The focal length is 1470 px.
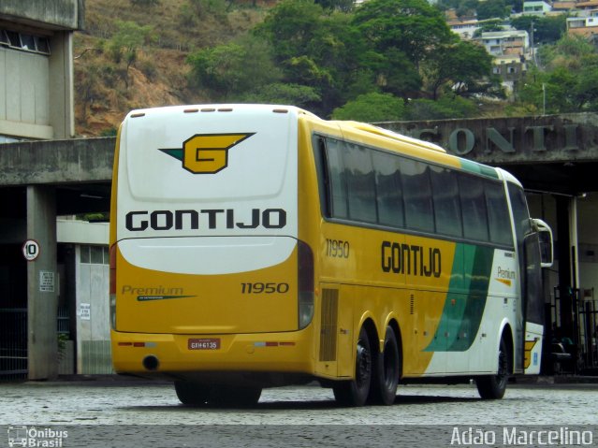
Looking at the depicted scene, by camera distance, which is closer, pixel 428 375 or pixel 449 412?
pixel 449 412

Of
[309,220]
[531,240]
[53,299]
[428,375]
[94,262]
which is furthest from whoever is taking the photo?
[94,262]

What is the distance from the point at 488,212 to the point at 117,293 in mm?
6995

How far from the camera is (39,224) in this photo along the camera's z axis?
2983 cm

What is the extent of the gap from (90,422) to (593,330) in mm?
26334

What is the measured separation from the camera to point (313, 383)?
93.2 ft

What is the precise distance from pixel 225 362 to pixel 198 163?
2215 millimetres

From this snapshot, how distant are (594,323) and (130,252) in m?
23.0

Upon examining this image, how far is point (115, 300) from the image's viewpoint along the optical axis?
1630 cm

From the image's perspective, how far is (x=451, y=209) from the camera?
19.8 metres

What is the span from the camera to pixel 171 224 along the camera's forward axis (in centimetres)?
1609

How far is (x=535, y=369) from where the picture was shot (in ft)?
76.0

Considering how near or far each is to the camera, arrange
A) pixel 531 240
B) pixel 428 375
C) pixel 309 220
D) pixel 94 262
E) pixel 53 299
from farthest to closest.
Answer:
pixel 94 262, pixel 53 299, pixel 531 240, pixel 428 375, pixel 309 220

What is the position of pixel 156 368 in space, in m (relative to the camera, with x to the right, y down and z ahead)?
(-1.54, 1.57, 15.86)

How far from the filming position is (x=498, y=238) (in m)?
21.6

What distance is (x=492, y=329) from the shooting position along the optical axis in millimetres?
21327

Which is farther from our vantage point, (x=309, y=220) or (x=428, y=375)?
(x=428, y=375)

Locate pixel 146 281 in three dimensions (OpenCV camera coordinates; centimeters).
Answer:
(-168, 63, 1611)

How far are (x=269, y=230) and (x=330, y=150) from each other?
1.35 metres

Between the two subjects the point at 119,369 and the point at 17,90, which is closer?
the point at 119,369

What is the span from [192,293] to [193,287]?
62mm

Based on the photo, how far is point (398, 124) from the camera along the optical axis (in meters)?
27.8

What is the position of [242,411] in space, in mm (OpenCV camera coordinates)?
(-602, 2018, 15719)
